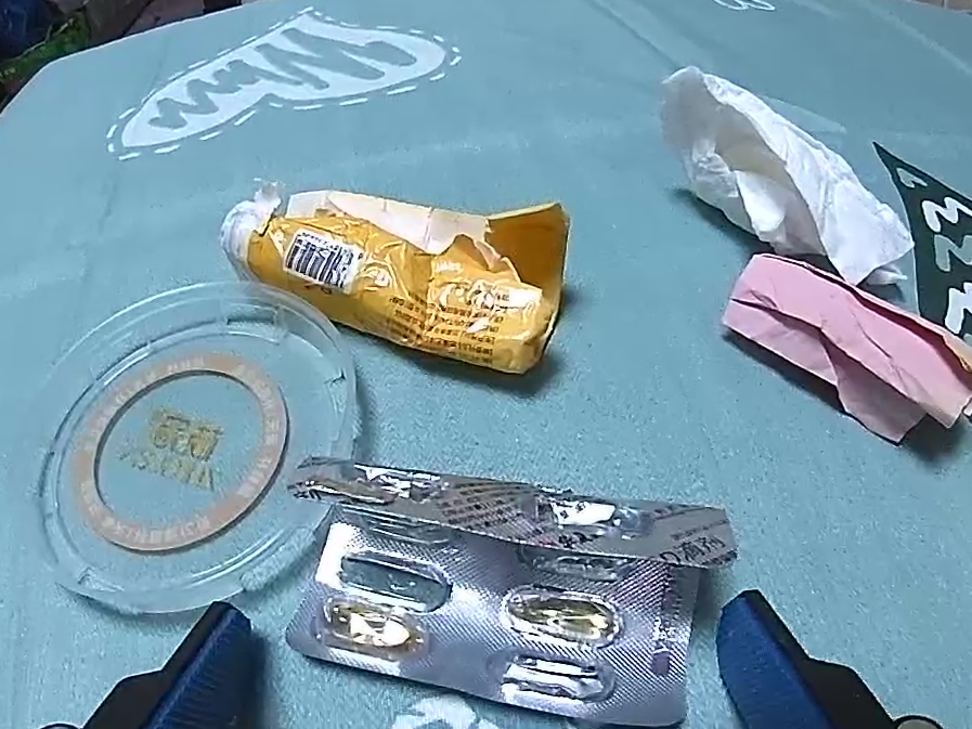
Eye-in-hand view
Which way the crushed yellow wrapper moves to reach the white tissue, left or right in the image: right.
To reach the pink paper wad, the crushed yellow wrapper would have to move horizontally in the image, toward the right.
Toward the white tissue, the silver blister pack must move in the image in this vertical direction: up.
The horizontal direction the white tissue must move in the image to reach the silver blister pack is left.
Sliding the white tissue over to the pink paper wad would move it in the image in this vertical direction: down.
